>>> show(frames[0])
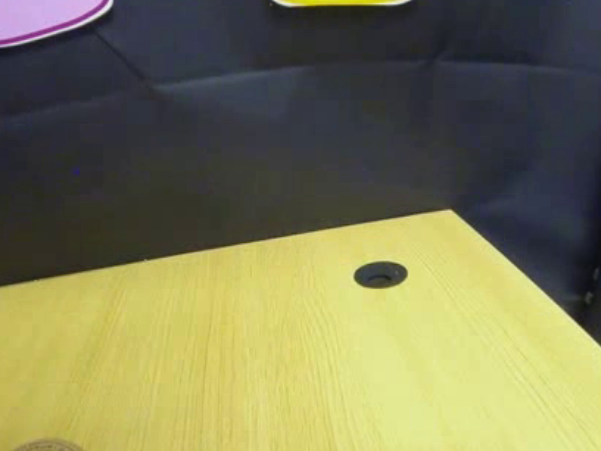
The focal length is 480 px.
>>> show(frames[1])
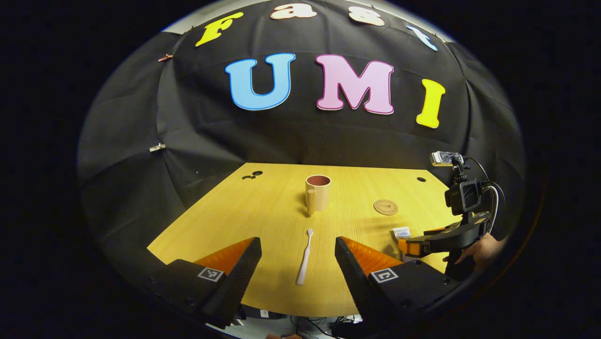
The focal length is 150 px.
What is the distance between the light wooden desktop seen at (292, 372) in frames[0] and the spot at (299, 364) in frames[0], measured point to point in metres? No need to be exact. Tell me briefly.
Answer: That's roughly 0.01 meters.
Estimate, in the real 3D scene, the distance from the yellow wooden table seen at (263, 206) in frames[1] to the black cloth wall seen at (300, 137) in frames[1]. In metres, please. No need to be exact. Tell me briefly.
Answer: I'd say 0.40 meters.
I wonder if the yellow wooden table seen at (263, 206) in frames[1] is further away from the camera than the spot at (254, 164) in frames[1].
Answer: no
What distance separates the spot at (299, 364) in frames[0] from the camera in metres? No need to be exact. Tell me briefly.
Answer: Somewhere near 0.34 meters.
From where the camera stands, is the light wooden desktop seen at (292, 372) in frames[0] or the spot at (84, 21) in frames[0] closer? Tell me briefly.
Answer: The closer one is the light wooden desktop seen at (292, 372) in frames[0].
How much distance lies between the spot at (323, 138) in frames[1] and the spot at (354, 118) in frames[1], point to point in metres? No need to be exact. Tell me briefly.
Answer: My estimate is 0.17 meters.
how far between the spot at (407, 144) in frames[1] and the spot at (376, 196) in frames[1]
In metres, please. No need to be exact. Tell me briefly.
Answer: I get 0.37 meters.
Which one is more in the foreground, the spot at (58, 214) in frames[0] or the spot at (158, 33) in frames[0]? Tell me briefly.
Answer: The spot at (158, 33) in frames[0] is in front.
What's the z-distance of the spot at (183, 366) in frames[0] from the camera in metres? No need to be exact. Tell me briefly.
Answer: That's 0.36 meters.
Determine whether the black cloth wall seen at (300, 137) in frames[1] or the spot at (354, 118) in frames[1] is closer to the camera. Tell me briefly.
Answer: Looks like the spot at (354, 118) in frames[1].
